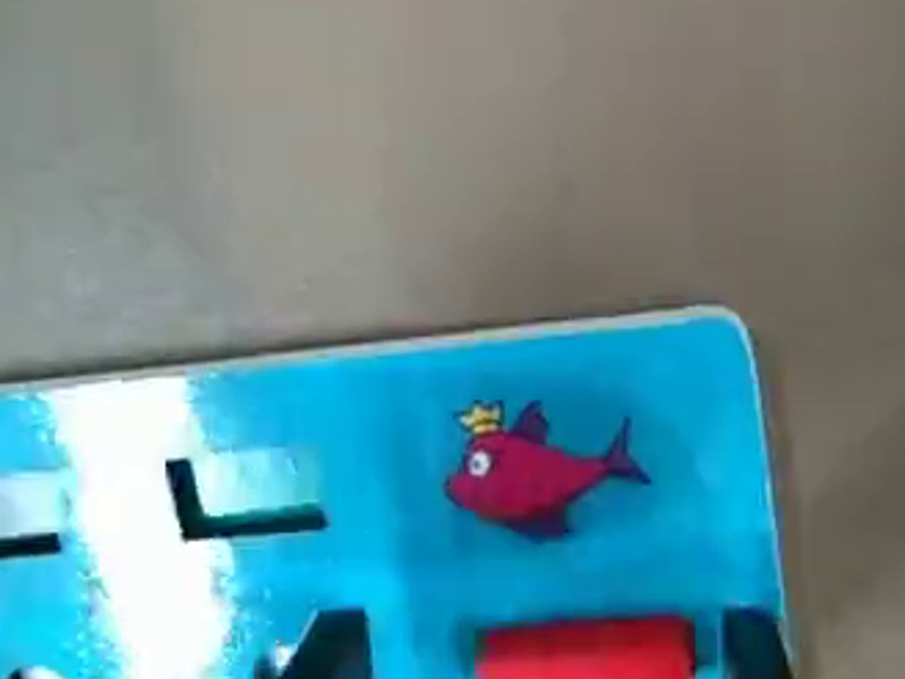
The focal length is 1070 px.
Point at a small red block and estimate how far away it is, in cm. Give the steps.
Position in the image: (611, 666)
Edges: (478, 677), (693, 663)
Apparent span = √((693 − 478)² + (677 − 663)²) = 215 px
Real span ≈ 3.3 cm
Depth = focal length × real span ÷ apparent span = 1070 × 3.3 ÷ 215 = 16.4 cm
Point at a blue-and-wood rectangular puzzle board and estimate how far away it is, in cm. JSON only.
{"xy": [75, 578], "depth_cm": 17.1}
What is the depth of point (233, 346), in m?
0.16
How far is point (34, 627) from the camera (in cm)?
17.4
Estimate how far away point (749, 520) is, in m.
0.16
